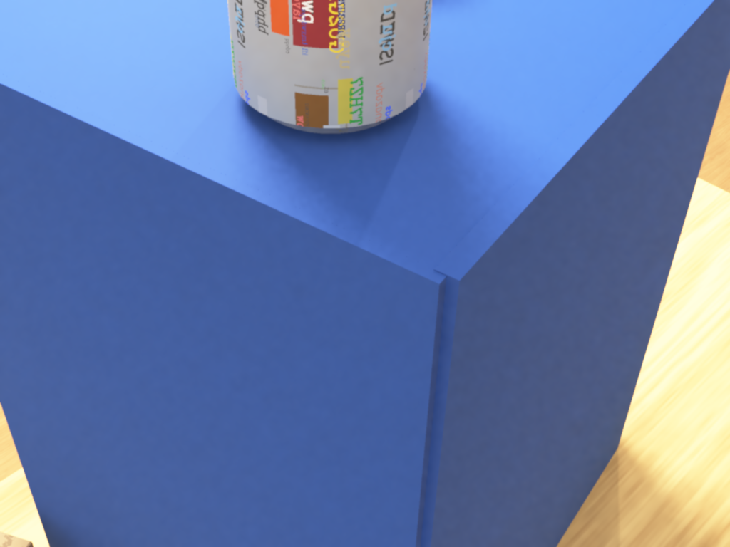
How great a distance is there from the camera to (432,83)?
0.33 metres

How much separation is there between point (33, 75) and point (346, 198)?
0.12 meters

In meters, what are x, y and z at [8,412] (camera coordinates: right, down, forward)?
(-0.168, 0.065, 0.482)

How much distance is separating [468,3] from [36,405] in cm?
25.8

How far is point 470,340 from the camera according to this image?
28.4cm

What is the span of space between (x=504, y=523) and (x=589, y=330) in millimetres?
88

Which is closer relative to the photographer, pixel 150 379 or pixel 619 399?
pixel 150 379

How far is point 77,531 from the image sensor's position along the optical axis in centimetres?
52.2

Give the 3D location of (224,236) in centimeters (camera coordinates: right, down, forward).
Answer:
(-4.1, -1.1, 29.9)

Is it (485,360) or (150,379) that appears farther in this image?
(150,379)

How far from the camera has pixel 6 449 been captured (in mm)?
1778

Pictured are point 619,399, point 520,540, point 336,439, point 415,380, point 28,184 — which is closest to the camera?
point 415,380

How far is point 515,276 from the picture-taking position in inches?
11.71

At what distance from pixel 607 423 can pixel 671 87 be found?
0.778ft

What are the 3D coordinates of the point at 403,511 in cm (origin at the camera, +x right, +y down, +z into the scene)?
(1.2, 7.6, 32.8)

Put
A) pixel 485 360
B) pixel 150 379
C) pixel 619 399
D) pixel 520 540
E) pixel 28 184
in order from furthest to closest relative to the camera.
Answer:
pixel 619 399 → pixel 520 540 → pixel 150 379 → pixel 28 184 → pixel 485 360

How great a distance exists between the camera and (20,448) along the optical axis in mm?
501

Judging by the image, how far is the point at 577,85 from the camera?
327 millimetres

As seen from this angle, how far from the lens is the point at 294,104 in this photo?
0.29m

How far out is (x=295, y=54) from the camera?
281mm

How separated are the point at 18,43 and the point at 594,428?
33.5 cm

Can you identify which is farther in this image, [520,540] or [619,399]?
[619,399]

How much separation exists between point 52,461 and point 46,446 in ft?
0.03
